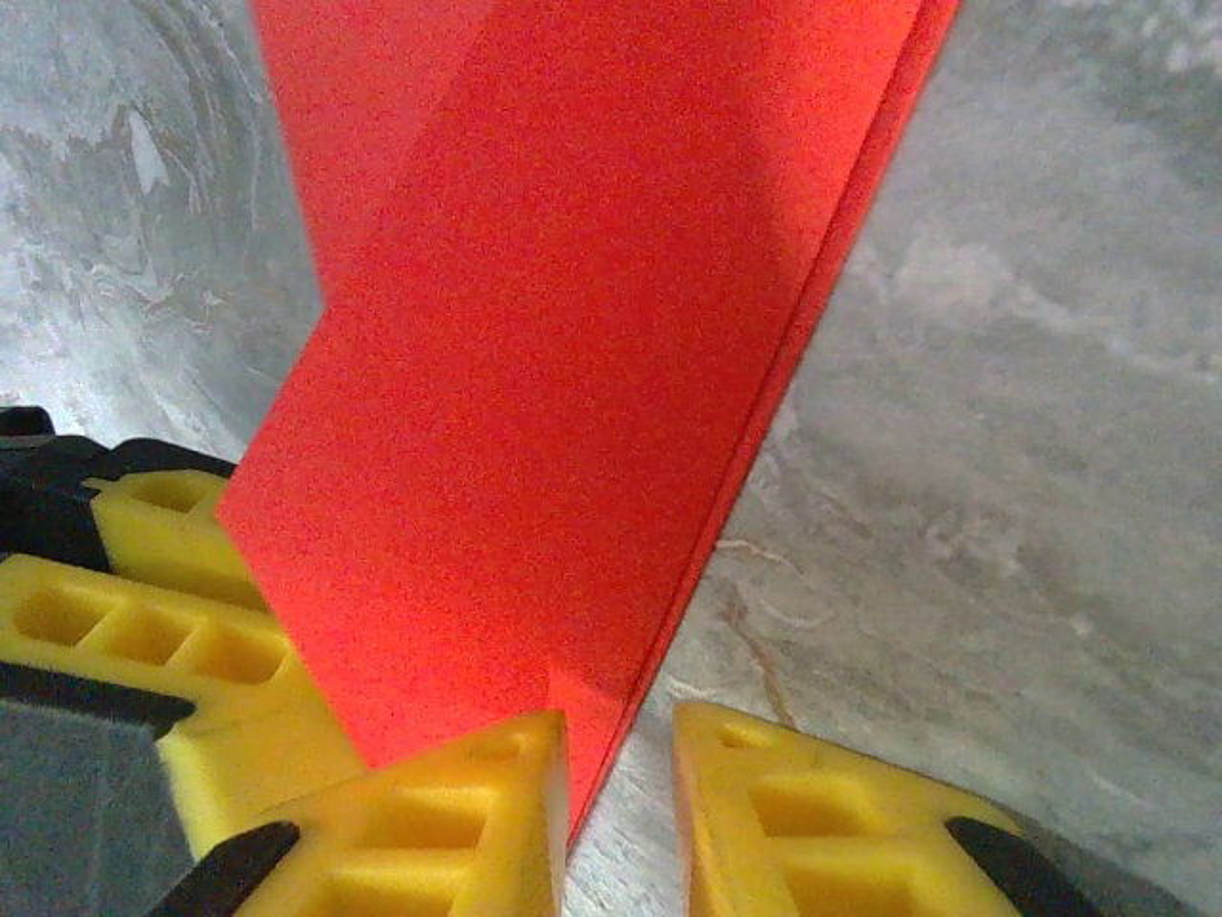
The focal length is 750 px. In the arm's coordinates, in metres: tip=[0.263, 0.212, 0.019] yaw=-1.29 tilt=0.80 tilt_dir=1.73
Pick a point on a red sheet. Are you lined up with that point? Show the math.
Red sheet: pixel (583, 209)
Where the gripper would land, going straight down: (647, 723)
Error right in the image ≈ -0.006 m
Error up in the image ≈ 0.063 m
Image right, in the arm's axes = (cos(yaw), sin(yaw)) = (cos(-1.29), sin(-1.29)) = (0.277, -0.961)
Image up, in the arm's axes = (-sin(yaw), cos(yaw)) = (0.961, 0.277)
Move = error right × image right + error up × image up = -0.006 × (0.277, -0.961) + 0.063 × (0.961, 0.277) = (0.059, 0.023) m
Target = tip + move = (0.263, 0.212) + (0.059, 0.023) = (0.322, 0.235) m
Distance to move = √(0.059² + 0.023²) = 0.063 m
Lined up (within 0.02 m)? 0.063 ≥ 0.02, so no
